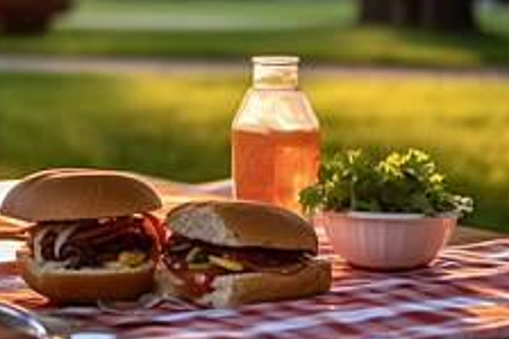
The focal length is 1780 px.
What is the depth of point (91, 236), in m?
1.956
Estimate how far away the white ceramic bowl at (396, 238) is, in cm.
213.5
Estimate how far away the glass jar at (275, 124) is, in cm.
242.4
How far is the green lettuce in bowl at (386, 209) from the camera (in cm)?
215.4
